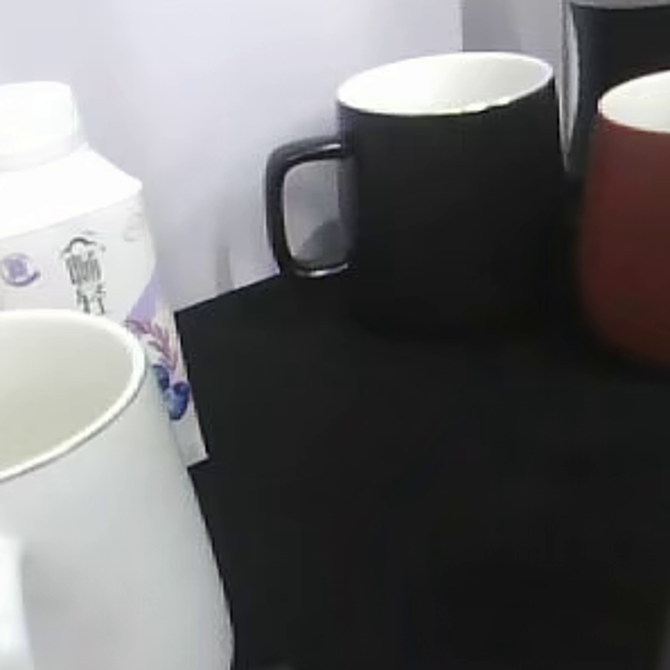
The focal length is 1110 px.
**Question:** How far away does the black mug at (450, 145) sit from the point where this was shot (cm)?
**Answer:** Roughly 38.5 centimeters.

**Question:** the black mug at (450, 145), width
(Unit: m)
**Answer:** Roughly 0.109 meters.

